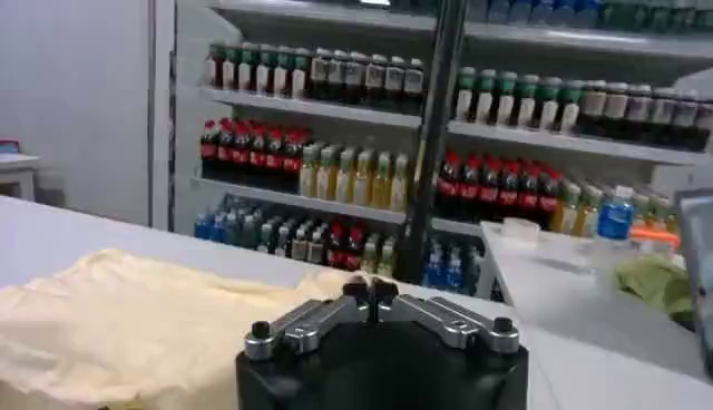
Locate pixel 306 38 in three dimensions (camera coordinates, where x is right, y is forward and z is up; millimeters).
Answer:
(-240, 1633, 771)

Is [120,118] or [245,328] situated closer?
[245,328]

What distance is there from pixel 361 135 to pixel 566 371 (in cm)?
137.2

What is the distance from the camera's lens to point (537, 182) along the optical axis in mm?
1318

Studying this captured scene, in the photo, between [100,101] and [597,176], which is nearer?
[597,176]

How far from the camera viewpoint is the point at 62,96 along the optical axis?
2.20 meters

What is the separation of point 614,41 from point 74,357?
1.59m

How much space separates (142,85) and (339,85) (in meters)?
1.40

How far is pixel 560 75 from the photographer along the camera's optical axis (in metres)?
1.47

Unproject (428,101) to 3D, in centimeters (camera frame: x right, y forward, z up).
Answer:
(22.1, 120.6, 36.0)

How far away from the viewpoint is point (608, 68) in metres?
1.44

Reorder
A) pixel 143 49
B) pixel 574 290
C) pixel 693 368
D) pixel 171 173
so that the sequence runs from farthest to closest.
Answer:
pixel 143 49 → pixel 171 173 → pixel 574 290 → pixel 693 368

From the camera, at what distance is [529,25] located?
1290mm

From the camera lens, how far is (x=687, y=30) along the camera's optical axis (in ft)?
4.00

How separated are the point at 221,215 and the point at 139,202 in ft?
3.44

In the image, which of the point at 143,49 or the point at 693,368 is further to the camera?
the point at 143,49

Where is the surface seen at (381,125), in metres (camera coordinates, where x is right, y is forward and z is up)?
(0.094, 1.673, 0.393)

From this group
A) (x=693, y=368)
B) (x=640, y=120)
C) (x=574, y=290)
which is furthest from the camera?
(x=640, y=120)

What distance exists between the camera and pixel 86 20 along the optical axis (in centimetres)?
207.8

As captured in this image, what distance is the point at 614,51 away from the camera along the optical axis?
1.26 metres

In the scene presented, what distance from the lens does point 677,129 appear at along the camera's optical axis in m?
1.24

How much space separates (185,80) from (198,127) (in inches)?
10.86

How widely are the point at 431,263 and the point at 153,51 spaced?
1.92 meters
